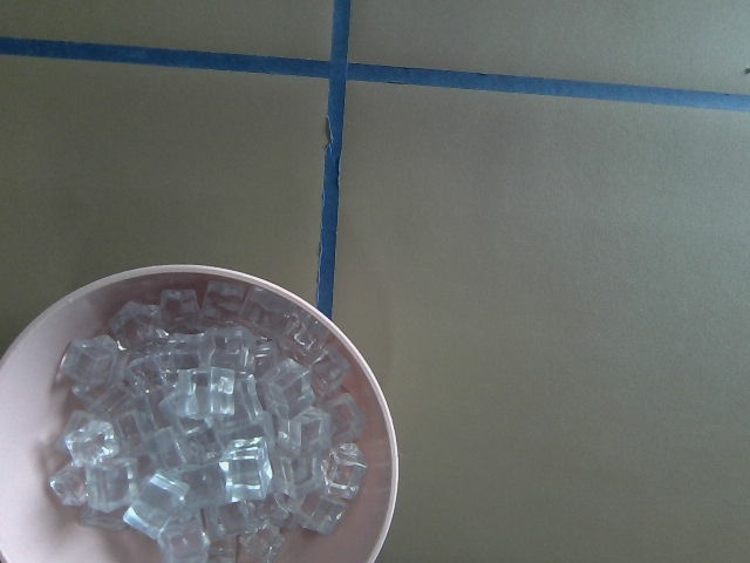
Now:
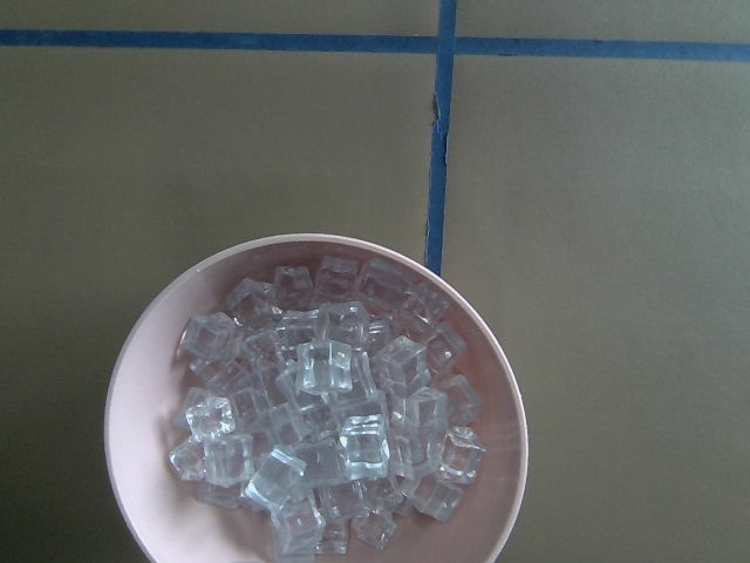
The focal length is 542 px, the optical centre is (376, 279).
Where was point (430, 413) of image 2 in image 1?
[315, 432]
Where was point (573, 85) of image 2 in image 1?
[459, 115]
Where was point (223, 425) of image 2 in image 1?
[104, 450]
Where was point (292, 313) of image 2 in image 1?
[179, 336]
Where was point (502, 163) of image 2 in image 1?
[392, 187]
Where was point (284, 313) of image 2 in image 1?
[170, 336]
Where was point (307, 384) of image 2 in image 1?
[189, 410]
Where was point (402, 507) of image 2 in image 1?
[289, 521]
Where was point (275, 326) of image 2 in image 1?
[161, 350]
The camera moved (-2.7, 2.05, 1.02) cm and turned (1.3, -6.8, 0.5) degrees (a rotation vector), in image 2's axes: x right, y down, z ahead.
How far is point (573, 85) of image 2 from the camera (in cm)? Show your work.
In image 1: (459, 115)
Lens distortion: small
Without the rotation = (459, 115) rotated by (-1.3, 6.8, -0.5) degrees = (524, 123)
Disparity in x = 524 - 573 = -49 px
Pixels from centre = 524 - 376 = 148 px
Depth = (focal length * move right - pixels from centre * move ahead) / disparity = (542 * (-2.7) - 148 * 1.02) / (-49) = (-1463.4 - 150.96) / (-49) = -1614.36 / (-49) = 32.9 cm
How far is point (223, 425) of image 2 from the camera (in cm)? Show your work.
In image 1: (104, 450)
Lens distortion: small
Without the rotation = (104, 450) rotated by (-1.3, 6.8, -0.5) degrees = (180, 457)
Disparity in x = 180 - 223 = -43 px
Pixels from centre = 180 - 376 = -196 px
Depth = (focal length * move right - pixels from centre * move ahead) / disparity = (542 * (-2.7) - (-196) * 1.02) / (-43) = (-1463.4 - (-199.92)) / (-43) = -1263.48 / (-43) = 29.4 cm
